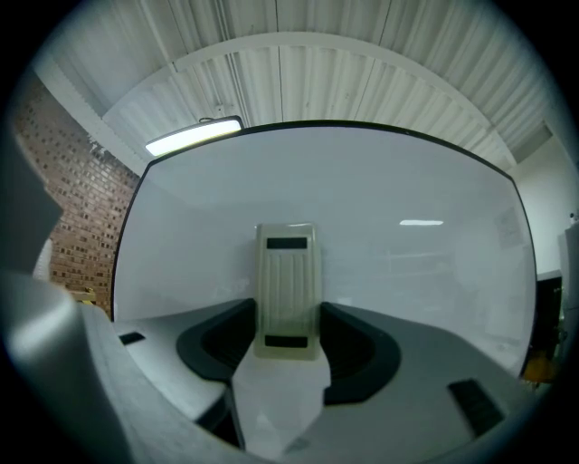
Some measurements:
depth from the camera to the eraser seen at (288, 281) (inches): 3.7
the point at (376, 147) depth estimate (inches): 7.1
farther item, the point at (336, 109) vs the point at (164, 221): point at (336, 109)
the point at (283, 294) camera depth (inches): 3.7
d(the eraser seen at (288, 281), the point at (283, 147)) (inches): 8.0
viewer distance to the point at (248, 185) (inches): 7.5
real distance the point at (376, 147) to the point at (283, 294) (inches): 9.8
